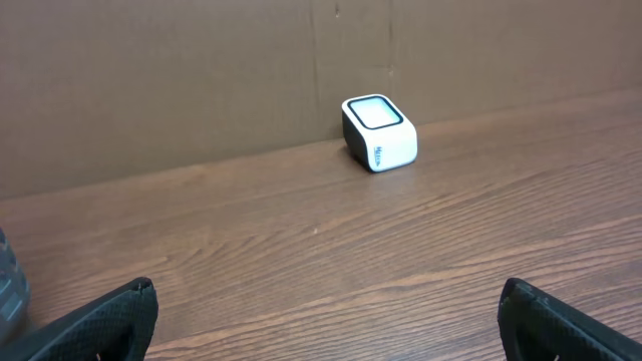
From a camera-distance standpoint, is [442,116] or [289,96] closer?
[289,96]

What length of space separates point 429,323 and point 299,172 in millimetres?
326

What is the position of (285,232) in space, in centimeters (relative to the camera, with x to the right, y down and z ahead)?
(-4.6, 6.3, 40.7)

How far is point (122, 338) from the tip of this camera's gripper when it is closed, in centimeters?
5.2

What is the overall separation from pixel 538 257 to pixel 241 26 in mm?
529

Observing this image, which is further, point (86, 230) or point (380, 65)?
point (380, 65)

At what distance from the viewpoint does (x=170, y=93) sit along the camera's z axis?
558 millimetres

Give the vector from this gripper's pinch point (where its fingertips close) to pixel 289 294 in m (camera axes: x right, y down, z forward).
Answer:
(-0.031, 0.077, 0.224)

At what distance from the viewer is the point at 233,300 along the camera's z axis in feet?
1.046

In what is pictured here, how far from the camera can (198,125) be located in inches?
23.31

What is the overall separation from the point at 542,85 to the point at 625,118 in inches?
6.46

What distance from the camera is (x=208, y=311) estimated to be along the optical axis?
0.309 meters

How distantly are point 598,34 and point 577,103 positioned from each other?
5.80 inches

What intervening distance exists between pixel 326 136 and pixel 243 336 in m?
0.443

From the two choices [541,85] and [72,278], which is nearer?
[72,278]

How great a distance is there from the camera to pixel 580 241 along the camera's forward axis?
0.346 m

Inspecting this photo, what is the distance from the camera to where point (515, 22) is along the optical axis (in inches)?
25.07

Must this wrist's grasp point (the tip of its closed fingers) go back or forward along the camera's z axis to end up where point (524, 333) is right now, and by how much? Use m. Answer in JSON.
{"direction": "back", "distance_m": 0.018}

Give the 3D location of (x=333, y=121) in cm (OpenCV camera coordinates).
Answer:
(2.2, -11.8, 64.5)

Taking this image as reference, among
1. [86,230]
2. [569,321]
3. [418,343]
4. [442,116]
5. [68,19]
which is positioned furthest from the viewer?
[442,116]

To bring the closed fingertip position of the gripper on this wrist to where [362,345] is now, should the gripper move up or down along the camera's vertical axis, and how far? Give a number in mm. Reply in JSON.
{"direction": "down", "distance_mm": 101}

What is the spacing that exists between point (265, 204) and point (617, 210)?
0.442 metres

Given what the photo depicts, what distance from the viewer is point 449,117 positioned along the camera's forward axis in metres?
0.702

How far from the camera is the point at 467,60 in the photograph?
65.2cm

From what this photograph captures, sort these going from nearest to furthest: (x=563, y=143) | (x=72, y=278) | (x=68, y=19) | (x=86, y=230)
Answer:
1. (x=72, y=278)
2. (x=86, y=230)
3. (x=68, y=19)
4. (x=563, y=143)

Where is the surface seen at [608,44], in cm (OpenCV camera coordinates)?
(62.9, -30.1, 70.9)

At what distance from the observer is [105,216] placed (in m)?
0.477
